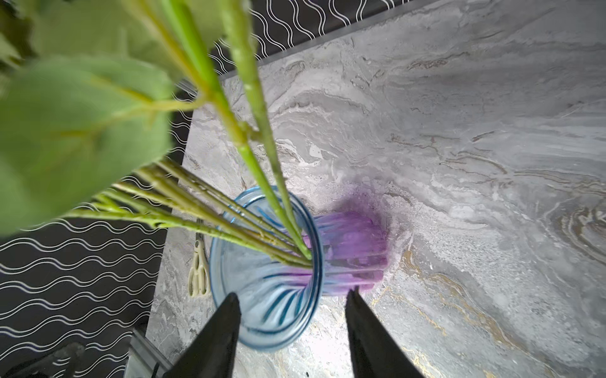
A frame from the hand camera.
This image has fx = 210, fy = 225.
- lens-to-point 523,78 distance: 10.0 in
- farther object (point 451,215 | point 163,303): point 163,303
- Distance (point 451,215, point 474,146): 3.5 in
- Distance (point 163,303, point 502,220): 28.1 in
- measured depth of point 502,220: 9.4 in
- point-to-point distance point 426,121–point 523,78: 4.1 in
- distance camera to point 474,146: 10.5 in
